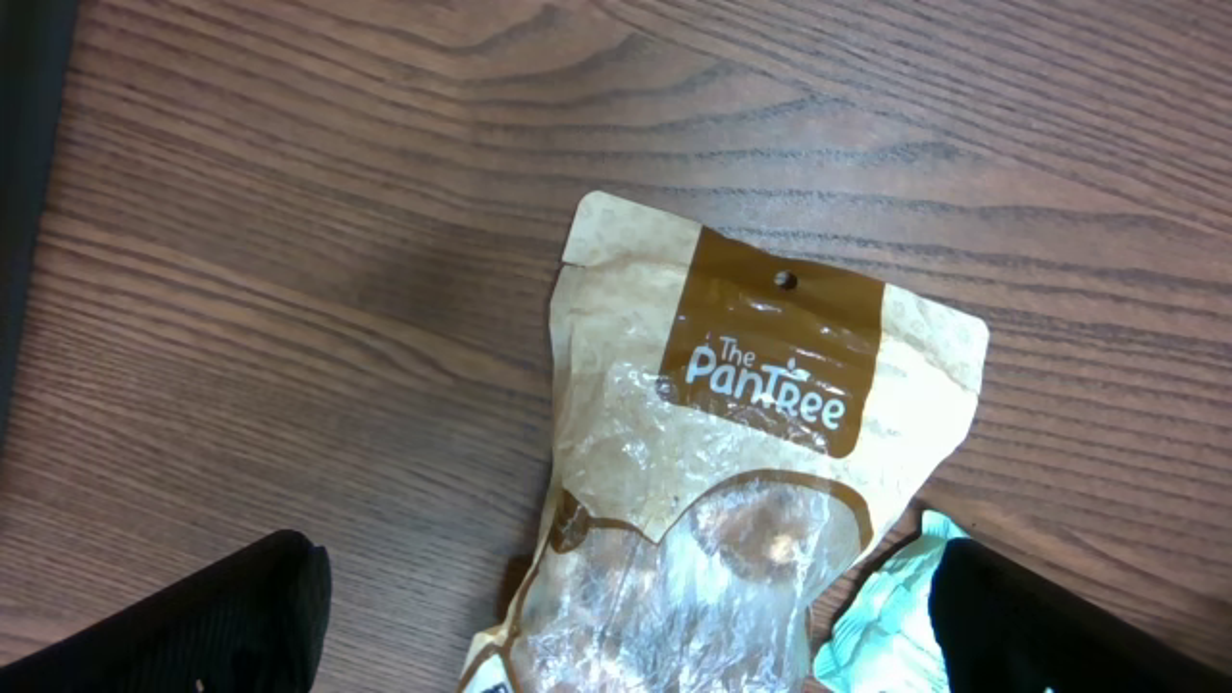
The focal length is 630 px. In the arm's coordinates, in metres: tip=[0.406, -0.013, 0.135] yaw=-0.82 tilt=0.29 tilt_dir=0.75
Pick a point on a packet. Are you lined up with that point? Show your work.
Packet: at (767, 378)
Where the gripper would land: (615, 392)
Error right in the image ≈ 0.049 m
Error up in the image ≈ 0.006 m
Image right, in the arm's axes = (cos(yaw), sin(yaw)) = (cos(-0.82), sin(-0.82)) = (0.682, -0.731)
Image up, in the arm's axes = (-sin(yaw), cos(yaw)) = (0.731, 0.682)
Move = error right · image right + error up · image up = 0.049 · (0.682, -0.731) + 0.006 · (0.731, 0.682) = (0.038, -0.032) m
Goal = tip + move = (0.406, -0.013) + (0.038, -0.032) = (0.444, -0.045) m
Length of the move = √(0.038² + (-0.032)²) = 0.050 m
Lined up (within 0.02 m)? 0.050 ≥ 0.02, so no
